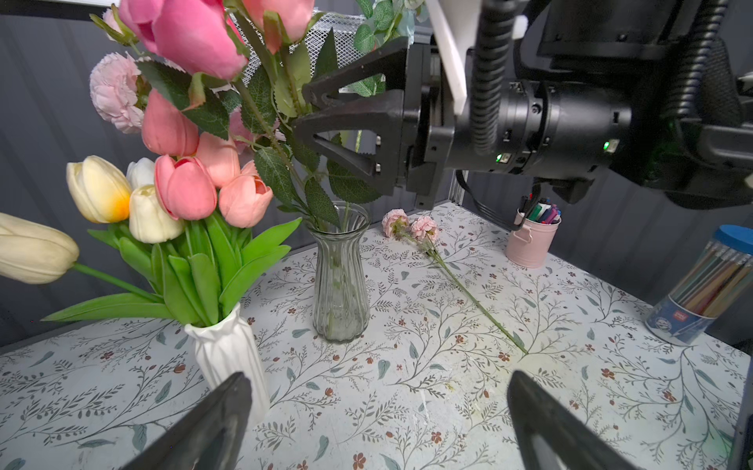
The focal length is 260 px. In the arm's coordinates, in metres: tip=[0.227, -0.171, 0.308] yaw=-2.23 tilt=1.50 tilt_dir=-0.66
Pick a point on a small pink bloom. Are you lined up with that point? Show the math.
Small pink bloom: pixel (186, 194)
Going straight down, the gripper lands: below the picture
Error right in the picture ≈ -0.132 m
Error up in the picture ≈ 0.115 m
Picture right, in the arm's axes = (cos(yaw), sin(yaw)) = (cos(-2.23), sin(-2.23)) = (-0.612, -0.790)
Picture up, in the arm's axes = (-sin(yaw), cos(yaw)) = (0.790, -0.612)
Move = error right * picture right + error up * picture up = -0.132 * (-0.612, -0.790) + 0.115 * (0.790, -0.612) = (0.172, 0.034) m
Target = tip + move = (0.227, -0.171) + (0.172, 0.034) = (0.399, -0.137) m
Length of the move = sqrt(0.172^2 + 0.034^2) = 0.175 m
Lined up (within 0.02 m)? 0.175 >= 0.02, so no
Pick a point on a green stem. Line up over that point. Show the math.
Green stem: pixel (79, 268)
Going straight down, the gripper lands: below the picture
Error right in the picture ≈ -0.210 m
Error up in the picture ≈ 0.093 m
Picture right, in the arm's axes = (cos(yaw), sin(yaw)) = (cos(-2.23), sin(-2.23)) = (-0.612, -0.790)
Picture up, in the arm's axes = (-sin(yaw), cos(yaw)) = (0.790, -0.612)
Move = error right * picture right + error up * picture up = -0.210 * (-0.612, -0.790) + 0.093 * (0.790, -0.612) = (0.202, 0.109) m
Target = tip + move = (0.227, -0.171) + (0.202, 0.109) = (0.429, -0.062) m
Length of the move = sqrt(0.202^2 + 0.109^2) = 0.230 m
Lined up already (within 0.02 m)? 0.230 >= 0.02, so no
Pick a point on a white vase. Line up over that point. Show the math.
White vase: pixel (226, 349)
Going straight down, the gripper lands: below the picture
Error right in the picture ≈ -0.154 m
Error up in the picture ≈ 0.122 m
Picture right, in the arm's axes = (cos(yaw), sin(yaw)) = (cos(-2.23), sin(-2.23)) = (-0.612, -0.790)
Picture up, in the arm's axes = (-sin(yaw), cos(yaw)) = (0.790, -0.612)
Move = error right * picture right + error up * picture up = -0.154 * (-0.612, -0.790) + 0.122 * (0.790, -0.612) = (0.191, 0.047) m
Target = tip + move = (0.227, -0.171) + (0.191, 0.047) = (0.418, -0.124) m
Length of the move = sqrt(0.191^2 + 0.047^2) = 0.197 m
Lined up already (within 0.02 m)? 0.197 >= 0.02, so no
